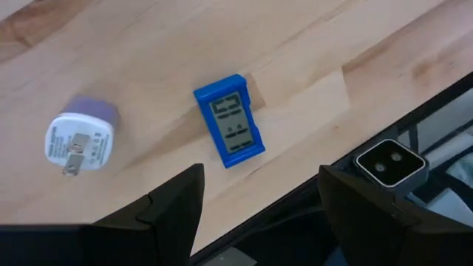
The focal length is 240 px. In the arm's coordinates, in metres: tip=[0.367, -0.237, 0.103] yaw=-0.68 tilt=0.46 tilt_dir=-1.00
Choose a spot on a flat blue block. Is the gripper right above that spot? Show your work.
Flat blue block: at (230, 129)
Going straight down, the gripper lands at: (212, 122)
Gap right in the picture ~ 0.013 m
Gap up in the picture ~ -0.008 m
Picture right, in the arm's axes = (cos(yaw), sin(yaw)) = (cos(-0.68), sin(-0.68)) = (0.778, -0.629)
Picture up, in the arm's axes = (-sin(yaw), cos(yaw)) = (0.629, 0.778)
Move = gap right * picture right + gap up * picture up = 0.013 * (0.778, -0.629) + (-0.008) * (0.629, 0.778) = (0.005, -0.014) m
Goal = tip + move = (0.367, -0.237) + (0.005, -0.014) = (0.372, -0.251) m
Distance to move = sqrt(0.005**2 + (-0.014)**2) = 0.015 m
Lined up (within 0.02 m)? 0.015 < 0.02, so yes
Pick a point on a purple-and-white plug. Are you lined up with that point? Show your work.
Purple-and-white plug: at (80, 137)
Going straight down, the gripper lands at: (212, 122)
Gap right in the picture ~ -0.074 m
Gap up in the picture ~ 0.012 m (as if seen from straight overhead; perspective puts the point's pixel below the landing spot)
Picture right, in the arm's axes = (cos(yaw), sin(yaw)) = (cos(-0.68), sin(-0.68)) = (0.778, -0.629)
Picture up, in the arm's axes = (-sin(yaw), cos(yaw)) = (0.629, 0.778)
Move = gap right * picture right + gap up * picture up = -0.074 * (0.778, -0.629) + 0.012 * (0.629, 0.778) = (-0.050, 0.056) m
Goal = tip + move = (0.367, -0.237) + (-0.050, 0.056) = (0.317, -0.181) m
Distance to move = sqrt((-0.050)**2 + 0.056**2) = 0.075 m
Lined up (within 0.02 m)? 0.075 >= 0.02, so no
